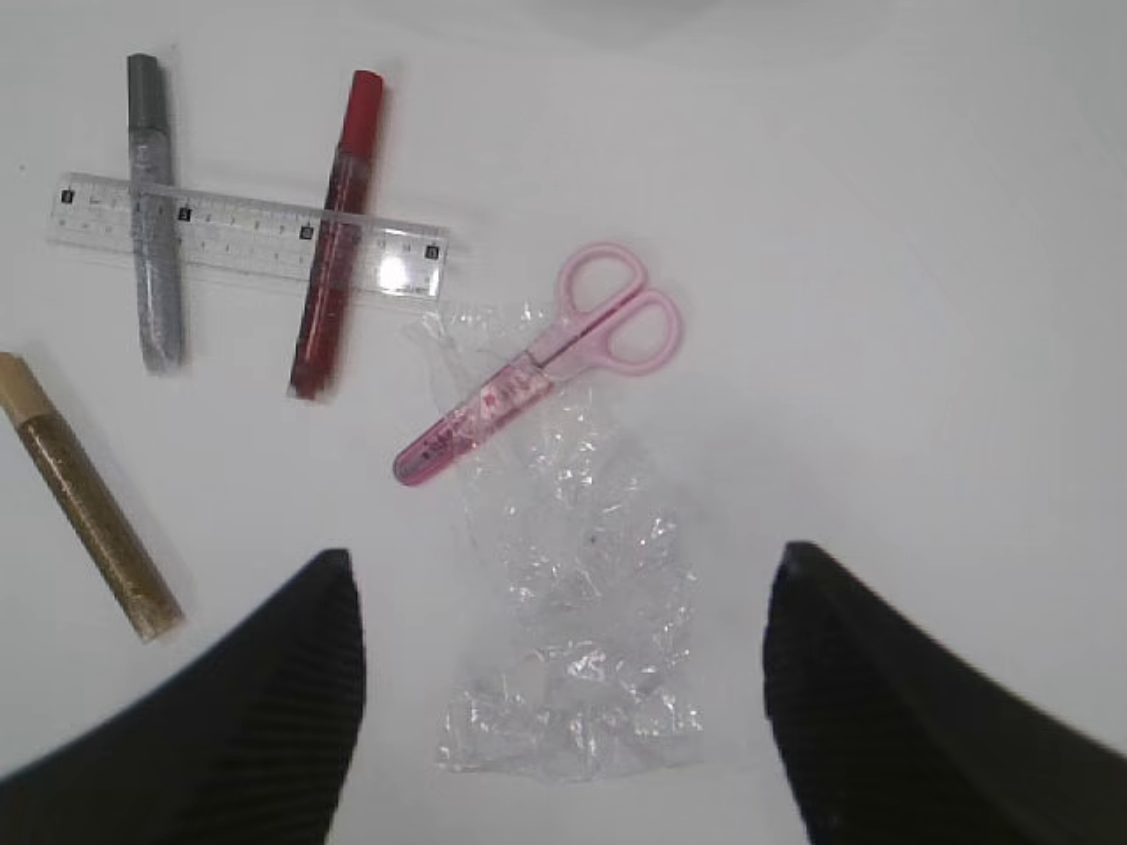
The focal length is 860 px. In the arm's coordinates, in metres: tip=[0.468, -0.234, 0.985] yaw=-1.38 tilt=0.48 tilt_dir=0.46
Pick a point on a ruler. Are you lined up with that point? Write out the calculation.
Ruler: at (229, 233)
Going straight down, the gripper lands at: (623, 478)
Error right in the image ~ -0.151 m
Error up in the image ~ 0.095 m
Image right, in the arm's axes = (cos(yaw), sin(yaw)) = (cos(-1.38), sin(-1.38)) = (0.190, -0.982)
Image up, in the arm's axes = (-sin(yaw), cos(yaw)) = (0.982, 0.190)
Move = error right * image right + error up * image up = -0.151 * (0.190, -0.982) + 0.095 * (0.982, 0.190) = (0.065, 0.166) m
New position = tip + move = (0.468, -0.234) + (0.065, 0.166) = (0.533, -0.068) m
Length of the move = sqrt(0.065**2 + 0.166**2) = 0.178 m
Lined up (within 0.02 m)? 0.178 >= 0.02, so no
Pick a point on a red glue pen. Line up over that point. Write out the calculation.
Red glue pen: at (330, 273)
Going straight down, the gripper lands at: (623, 478)
Error right in the image ~ -0.110 m
Error up in the image ~ 0.078 m
Image right, in the arm's axes = (cos(yaw), sin(yaw)) = (cos(-1.38), sin(-1.38)) = (0.190, -0.982)
Image up, in the arm's axes = (-sin(yaw), cos(yaw)) = (0.982, 0.190)
Move = error right * image right + error up * image up = -0.110 * (0.190, -0.982) + 0.078 * (0.982, 0.190) = (0.056, 0.123) m
New position = tip + move = (0.468, -0.234) + (0.056, 0.123) = (0.524, -0.111) m
Length of the move = sqrt(0.056**2 + 0.123**2) = 0.135 m
Lined up before moving (within 0.02 m)? 0.135 >= 0.02, so no
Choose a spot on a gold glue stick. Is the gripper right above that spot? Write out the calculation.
Gold glue stick: at (80, 492)
Going straight down, the gripper lands at: (623, 478)
Error right in the image ~ -0.207 m
Error up in the image ~ -0.004 m
Image right, in the arm's axes = (cos(yaw), sin(yaw)) = (cos(-1.38), sin(-1.38)) = (0.190, -0.982)
Image up, in the arm's axes = (-sin(yaw), cos(yaw)) = (0.982, 0.190)
Move = error right * image right + error up * image up = -0.207 * (0.190, -0.982) + (-0.004) * (0.982, 0.190) = (-0.043, 0.203) m
New position = tip + move = (0.468, -0.234) + (-0.043, 0.203) = (0.425, -0.031) m
Length of the move = sqrt((-0.043)**2 + 0.203**2) = 0.208 m
Lined up (within 0.02 m)? 0.208 >= 0.02, so no
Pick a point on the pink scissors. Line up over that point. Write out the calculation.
Pink scissors: at (573, 344)
Going straight down, the gripper lands at: (623, 478)
Error right in the image ~ -0.019 m
Error up in the image ~ 0.050 m
Image right, in the arm's axes = (cos(yaw), sin(yaw)) = (cos(-1.38), sin(-1.38)) = (0.190, -0.982)
Image up, in the arm's axes = (-sin(yaw), cos(yaw)) = (0.982, 0.190)
Move = error right * image right + error up * image up = -0.019 * (0.190, -0.982) + 0.050 * (0.982, 0.190) = (0.045, 0.028) m
New position = tip + move = (0.468, -0.234) + (0.045, 0.028) = (0.513, -0.206) m
Length of the move = sqrt(0.045**2 + 0.028**2) = 0.053 m
Lined up before moving (within 0.02 m)? 0.053 >= 0.02, so no
